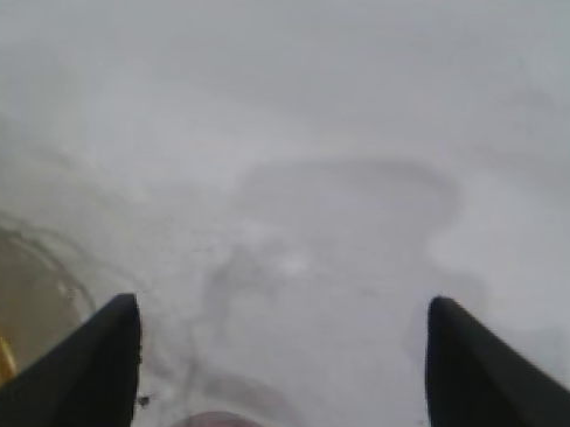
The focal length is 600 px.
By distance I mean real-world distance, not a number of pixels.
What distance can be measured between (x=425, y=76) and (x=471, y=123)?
2.5cm

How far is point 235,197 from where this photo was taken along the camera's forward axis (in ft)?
0.751

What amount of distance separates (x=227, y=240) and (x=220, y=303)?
0.024 m

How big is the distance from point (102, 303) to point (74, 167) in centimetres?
5.5

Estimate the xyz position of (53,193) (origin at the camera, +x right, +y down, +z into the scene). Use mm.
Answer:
(-91, -8, 237)

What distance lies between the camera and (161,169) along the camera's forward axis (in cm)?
23.3

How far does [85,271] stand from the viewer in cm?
23.3

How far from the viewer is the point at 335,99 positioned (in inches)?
8.99

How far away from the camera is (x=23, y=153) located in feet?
0.787

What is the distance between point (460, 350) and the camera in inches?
4.01

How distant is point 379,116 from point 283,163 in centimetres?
4.1

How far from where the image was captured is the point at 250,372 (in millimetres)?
223

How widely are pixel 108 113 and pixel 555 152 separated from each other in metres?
0.171

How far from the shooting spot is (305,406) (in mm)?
220

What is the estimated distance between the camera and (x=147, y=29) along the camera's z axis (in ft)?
0.785

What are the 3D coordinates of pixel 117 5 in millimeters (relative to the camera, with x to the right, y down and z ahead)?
(-68, -85, 242)

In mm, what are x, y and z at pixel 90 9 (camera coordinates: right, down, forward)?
(-79, -83, 243)

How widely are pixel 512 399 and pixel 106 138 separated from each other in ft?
0.626
